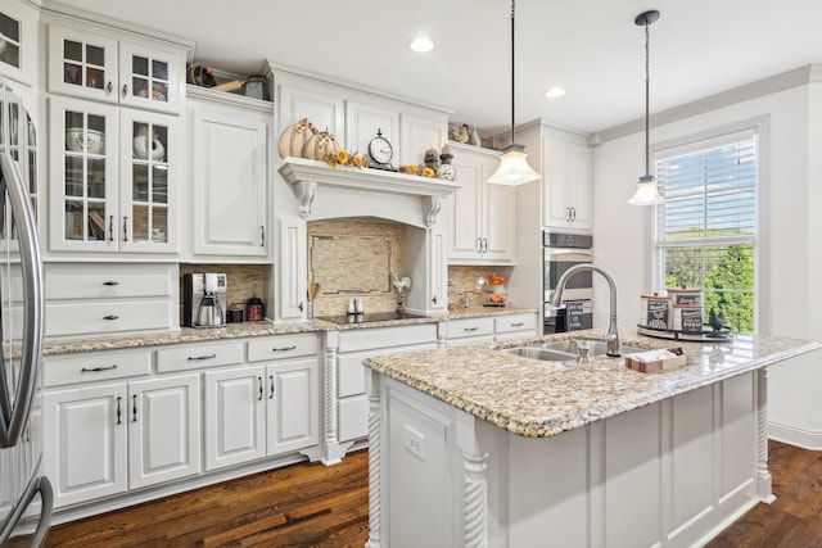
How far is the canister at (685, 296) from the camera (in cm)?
231.1
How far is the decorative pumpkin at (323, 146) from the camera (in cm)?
302.7
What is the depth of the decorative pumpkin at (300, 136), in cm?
299.8
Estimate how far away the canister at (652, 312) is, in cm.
240.4
